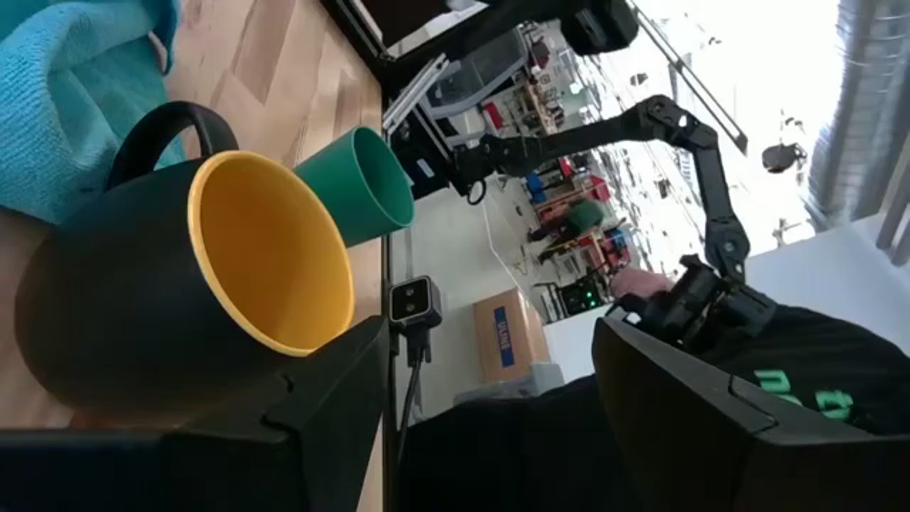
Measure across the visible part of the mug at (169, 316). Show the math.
Physical span ≈ 12.2 cm
Edges: (91, 416), (286, 169)
Apparent span = √((286 − 91)² + (416 − 169)²) = 315 px
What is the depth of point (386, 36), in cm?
75.0
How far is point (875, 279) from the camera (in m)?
2.765
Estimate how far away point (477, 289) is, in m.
3.646
